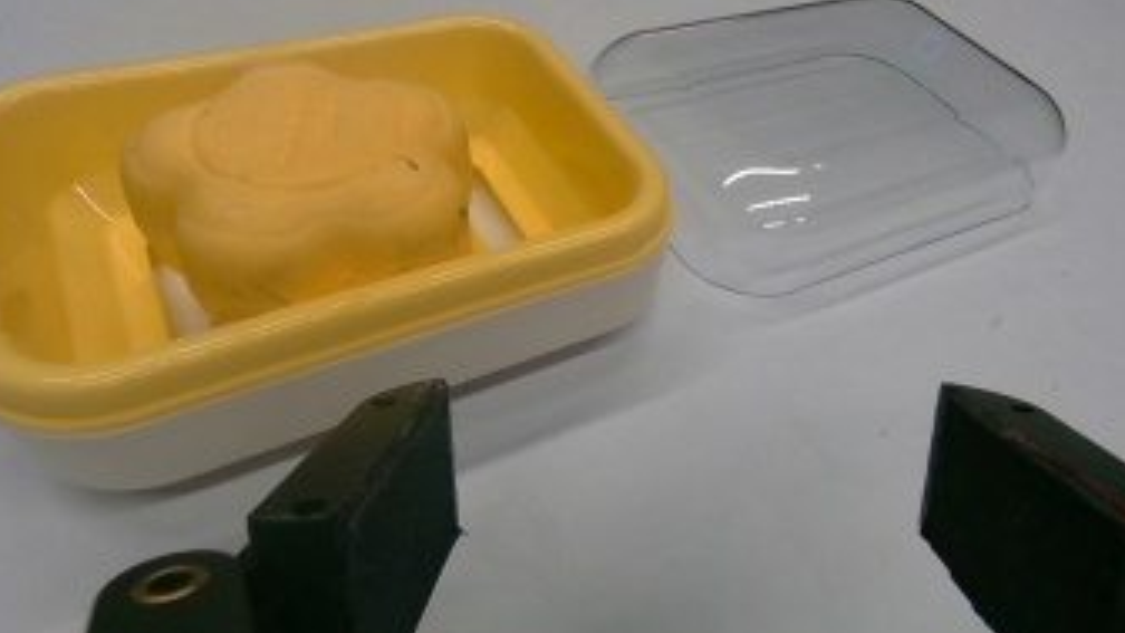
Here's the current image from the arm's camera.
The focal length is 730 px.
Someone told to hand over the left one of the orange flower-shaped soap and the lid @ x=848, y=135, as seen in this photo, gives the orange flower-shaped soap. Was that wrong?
No.
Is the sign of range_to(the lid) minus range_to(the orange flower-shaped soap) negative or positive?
Positive.
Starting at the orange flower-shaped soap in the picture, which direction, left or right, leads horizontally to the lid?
Right.
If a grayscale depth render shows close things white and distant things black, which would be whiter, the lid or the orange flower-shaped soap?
The orange flower-shaped soap.
